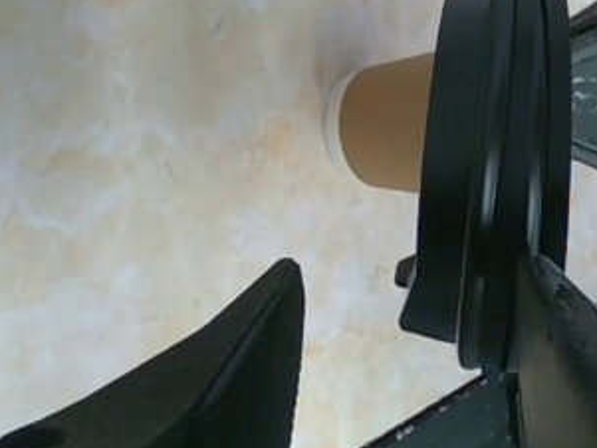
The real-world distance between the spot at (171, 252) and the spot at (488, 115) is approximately 10.0 inches.
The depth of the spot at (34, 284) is 13.2 inches.
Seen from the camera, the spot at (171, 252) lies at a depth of 15.0 inches.
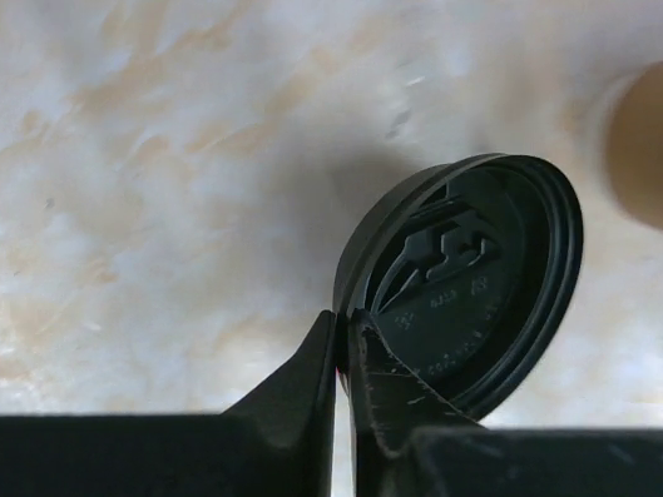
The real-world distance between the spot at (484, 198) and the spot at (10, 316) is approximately 6.2 inches.
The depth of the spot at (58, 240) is 7.0 inches.
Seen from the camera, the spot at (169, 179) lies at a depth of 7.2 inches.
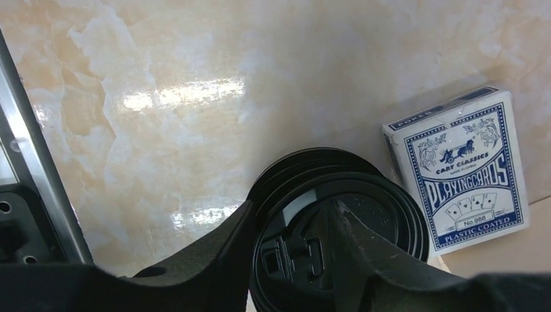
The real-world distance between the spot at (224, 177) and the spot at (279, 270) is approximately 2.8 inches.
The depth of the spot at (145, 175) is 8.4 inches.
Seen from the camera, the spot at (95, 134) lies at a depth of 8.1 inches.
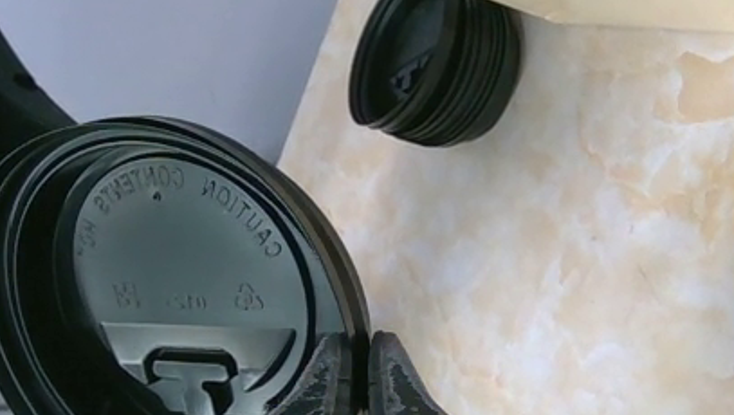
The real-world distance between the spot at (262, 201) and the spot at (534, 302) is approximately 10.2 inches.
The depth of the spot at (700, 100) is 12.5 inches.
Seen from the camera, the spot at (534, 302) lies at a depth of 15.0 inches.
